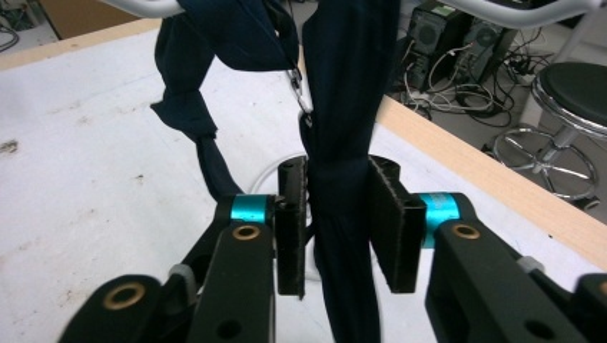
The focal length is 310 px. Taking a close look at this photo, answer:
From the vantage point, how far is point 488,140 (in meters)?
1.32

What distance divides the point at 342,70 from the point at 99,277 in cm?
25.0

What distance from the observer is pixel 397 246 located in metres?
0.08

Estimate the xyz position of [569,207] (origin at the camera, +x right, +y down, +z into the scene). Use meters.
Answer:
(0.269, 0.038, 0.313)

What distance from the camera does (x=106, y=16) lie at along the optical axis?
1.60 m

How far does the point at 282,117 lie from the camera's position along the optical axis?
1.182 ft

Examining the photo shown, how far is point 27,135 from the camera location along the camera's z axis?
0.34 metres

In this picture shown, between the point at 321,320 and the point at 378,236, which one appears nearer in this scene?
the point at 378,236

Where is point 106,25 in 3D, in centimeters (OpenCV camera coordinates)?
(-104.2, -77.5, 163.5)

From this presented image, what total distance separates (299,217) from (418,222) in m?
0.03

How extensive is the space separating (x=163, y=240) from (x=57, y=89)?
0.29 metres

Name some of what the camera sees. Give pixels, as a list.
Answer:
- small metal clasp (297,80)
- dark navy bow tie strap (344,107)

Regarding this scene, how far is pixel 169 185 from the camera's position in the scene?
0.30 m

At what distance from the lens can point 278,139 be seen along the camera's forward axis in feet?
1.10

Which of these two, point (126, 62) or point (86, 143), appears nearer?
point (86, 143)

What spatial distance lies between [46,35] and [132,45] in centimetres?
168.5

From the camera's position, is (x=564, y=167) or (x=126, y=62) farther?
(x=564, y=167)

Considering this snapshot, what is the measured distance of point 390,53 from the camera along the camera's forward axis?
88 millimetres
